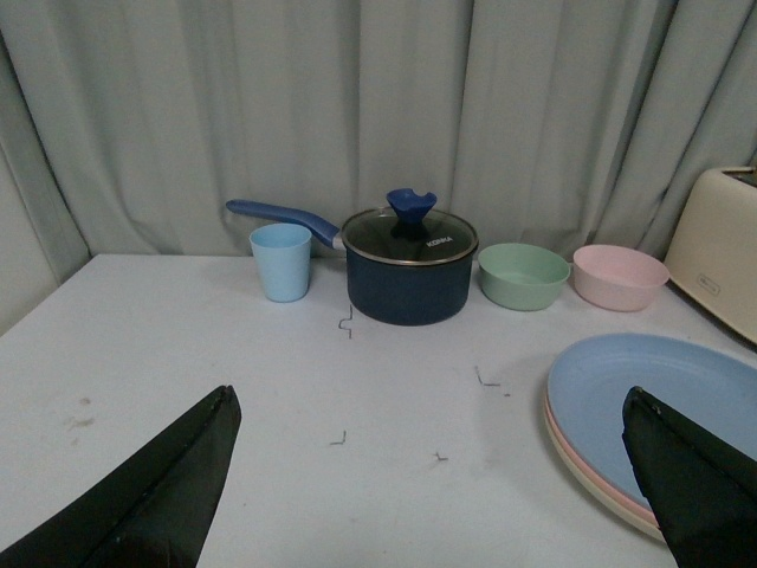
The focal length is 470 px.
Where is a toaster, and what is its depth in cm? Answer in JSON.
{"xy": [711, 260], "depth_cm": 59.7}
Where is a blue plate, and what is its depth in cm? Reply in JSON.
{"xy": [707, 385], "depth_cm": 46.5}
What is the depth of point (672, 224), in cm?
67.6
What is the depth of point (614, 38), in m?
0.54
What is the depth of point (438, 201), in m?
0.65
